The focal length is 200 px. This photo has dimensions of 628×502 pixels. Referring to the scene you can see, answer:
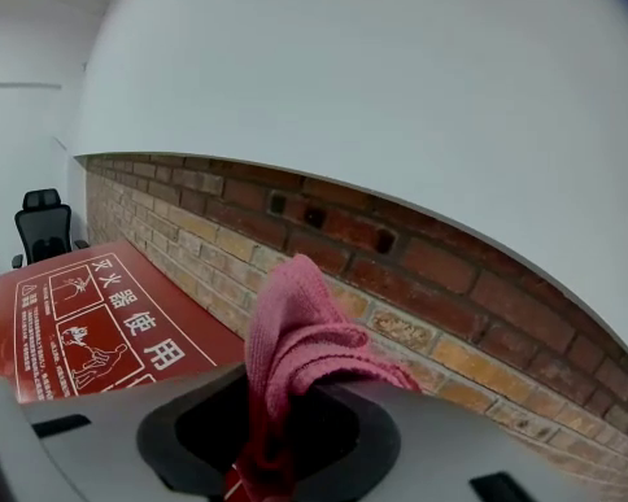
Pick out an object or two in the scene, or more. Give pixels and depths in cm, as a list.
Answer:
- box (96, 326): 8.6 cm
- cloth (301, 331): 9.3 cm

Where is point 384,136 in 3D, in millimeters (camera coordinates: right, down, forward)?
(64, -99, 160)

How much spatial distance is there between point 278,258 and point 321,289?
285 millimetres

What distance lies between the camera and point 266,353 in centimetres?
8.2

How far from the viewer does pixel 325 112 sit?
0.568 feet

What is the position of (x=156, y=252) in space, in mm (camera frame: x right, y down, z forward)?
(-575, -2, 579)

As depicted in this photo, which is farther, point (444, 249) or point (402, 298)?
point (402, 298)

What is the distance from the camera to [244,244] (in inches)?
16.03

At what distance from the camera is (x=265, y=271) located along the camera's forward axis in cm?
39.6

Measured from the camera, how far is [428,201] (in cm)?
15.7

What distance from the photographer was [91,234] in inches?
44.77

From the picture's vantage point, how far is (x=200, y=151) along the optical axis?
0.775ft

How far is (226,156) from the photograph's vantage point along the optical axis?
22.1 cm

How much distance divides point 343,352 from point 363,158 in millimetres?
156

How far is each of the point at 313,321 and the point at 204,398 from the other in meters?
0.06

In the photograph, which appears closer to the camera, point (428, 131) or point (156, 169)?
point (428, 131)

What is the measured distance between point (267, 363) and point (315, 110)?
0.21m

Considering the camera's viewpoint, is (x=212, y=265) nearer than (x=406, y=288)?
No
